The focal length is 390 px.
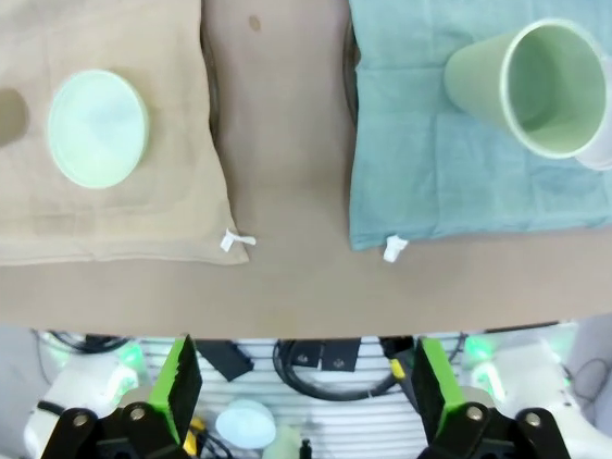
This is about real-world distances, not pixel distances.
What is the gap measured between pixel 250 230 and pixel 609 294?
19.41 inches

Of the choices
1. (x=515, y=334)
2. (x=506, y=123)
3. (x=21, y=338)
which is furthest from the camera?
(x=21, y=338)

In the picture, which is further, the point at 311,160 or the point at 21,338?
the point at 21,338

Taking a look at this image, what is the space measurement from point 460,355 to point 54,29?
776 mm

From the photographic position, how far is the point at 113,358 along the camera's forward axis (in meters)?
0.663

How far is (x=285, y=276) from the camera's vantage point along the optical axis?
1.453ft

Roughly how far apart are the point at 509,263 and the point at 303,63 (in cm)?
31.9

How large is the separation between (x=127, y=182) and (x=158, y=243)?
7.9cm

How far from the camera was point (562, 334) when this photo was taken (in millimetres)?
617

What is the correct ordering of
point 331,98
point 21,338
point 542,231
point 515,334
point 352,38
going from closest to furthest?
point 352,38 < point 331,98 < point 542,231 < point 515,334 < point 21,338

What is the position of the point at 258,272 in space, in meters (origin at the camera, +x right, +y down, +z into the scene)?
(-0.054, 0.048, 0.442)

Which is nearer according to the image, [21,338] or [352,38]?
[352,38]

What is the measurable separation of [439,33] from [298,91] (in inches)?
5.85

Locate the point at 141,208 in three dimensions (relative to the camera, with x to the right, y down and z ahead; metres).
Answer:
(-0.176, -0.023, 0.400)

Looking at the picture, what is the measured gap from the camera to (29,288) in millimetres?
476

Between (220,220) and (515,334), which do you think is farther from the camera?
(515,334)

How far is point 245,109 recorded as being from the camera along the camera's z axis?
14.76 inches

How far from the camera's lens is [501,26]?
0.320m

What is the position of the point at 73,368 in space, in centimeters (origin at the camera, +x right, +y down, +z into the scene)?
(-43.5, 25.8, 62.1)

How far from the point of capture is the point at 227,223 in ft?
1.348

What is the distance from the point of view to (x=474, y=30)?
32.4 cm

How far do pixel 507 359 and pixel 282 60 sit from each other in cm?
59.4

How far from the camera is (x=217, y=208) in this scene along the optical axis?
386 millimetres
